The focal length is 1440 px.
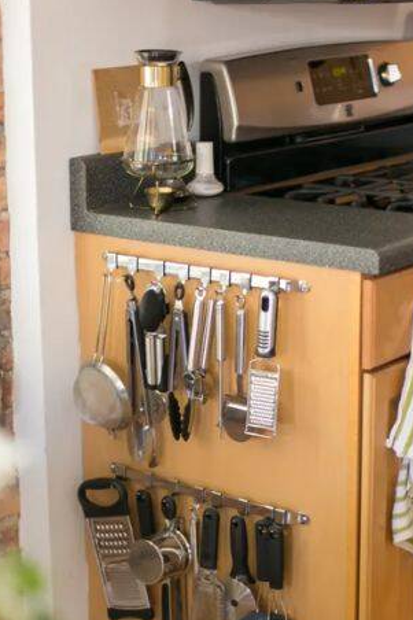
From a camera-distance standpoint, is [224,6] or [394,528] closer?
[394,528]

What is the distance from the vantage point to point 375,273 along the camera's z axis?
91.9 inches

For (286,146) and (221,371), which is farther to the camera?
(286,146)

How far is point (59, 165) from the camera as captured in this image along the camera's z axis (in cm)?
266

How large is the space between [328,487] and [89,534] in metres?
0.55

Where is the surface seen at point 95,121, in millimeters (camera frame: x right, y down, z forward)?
(-209, -355, 2725)

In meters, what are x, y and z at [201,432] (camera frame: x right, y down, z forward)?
(-0.01, 0.23, 2.63)

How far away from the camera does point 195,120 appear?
3.00 metres

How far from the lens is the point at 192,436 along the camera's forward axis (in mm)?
2647

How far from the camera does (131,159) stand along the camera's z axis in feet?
8.73

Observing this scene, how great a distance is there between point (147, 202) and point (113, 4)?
1.24 ft

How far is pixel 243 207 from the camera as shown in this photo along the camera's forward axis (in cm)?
273

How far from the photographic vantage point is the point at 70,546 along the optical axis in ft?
9.12

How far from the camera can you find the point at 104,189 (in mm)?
2717

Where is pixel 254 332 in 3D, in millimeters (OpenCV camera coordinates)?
(84, 40, 2504)

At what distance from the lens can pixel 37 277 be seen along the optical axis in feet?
8.70

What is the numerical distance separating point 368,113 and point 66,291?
0.98m

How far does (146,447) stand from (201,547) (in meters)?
0.22

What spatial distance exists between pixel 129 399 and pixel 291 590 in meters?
0.46

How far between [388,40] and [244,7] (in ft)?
1.74

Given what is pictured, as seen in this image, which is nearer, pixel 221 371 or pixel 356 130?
pixel 221 371
